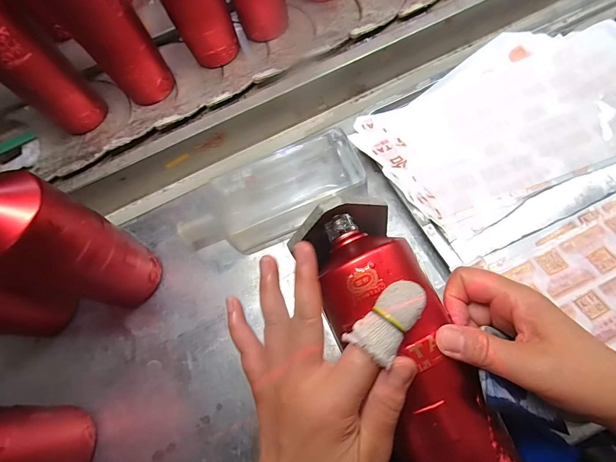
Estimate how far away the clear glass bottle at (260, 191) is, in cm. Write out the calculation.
Edges: (182, 238), (360, 159)
Physical size ≈ 23.3 cm
Apparent size = √((360 − 182)² + (238 − 159)²) = 195 px
Focal length ≈ 330 px
Distance from the camera = focal length × physical size / apparent size = 330 × 23.3 / 195 = 39.4 cm
